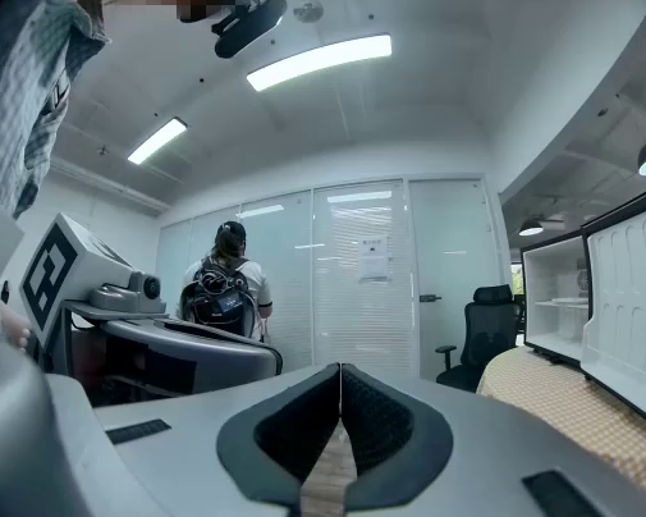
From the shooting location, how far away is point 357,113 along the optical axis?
2369 millimetres

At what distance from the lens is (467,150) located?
1833 millimetres

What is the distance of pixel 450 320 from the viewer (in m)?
1.629

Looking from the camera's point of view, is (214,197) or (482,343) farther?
(214,197)

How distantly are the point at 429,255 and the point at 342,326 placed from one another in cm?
118.6

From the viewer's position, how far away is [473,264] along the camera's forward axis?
1654 millimetres

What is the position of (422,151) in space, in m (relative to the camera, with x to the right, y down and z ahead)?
(1.172, -1.317, 2.005)

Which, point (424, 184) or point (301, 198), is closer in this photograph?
point (424, 184)

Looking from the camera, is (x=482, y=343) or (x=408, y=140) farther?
(x=408, y=140)

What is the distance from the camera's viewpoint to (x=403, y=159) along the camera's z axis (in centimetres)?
206.1

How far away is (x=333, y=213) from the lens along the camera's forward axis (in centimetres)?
220.5

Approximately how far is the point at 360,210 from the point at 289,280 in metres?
1.132

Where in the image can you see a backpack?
(229, 293)

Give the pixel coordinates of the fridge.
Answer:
(557, 310)

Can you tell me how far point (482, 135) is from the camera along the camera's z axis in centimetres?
179.2

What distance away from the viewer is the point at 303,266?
218.8 cm

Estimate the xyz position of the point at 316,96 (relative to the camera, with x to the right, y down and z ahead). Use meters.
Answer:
(-0.132, -2.194, 2.225)

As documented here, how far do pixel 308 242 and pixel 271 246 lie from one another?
49.3cm

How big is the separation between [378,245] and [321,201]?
85.6cm
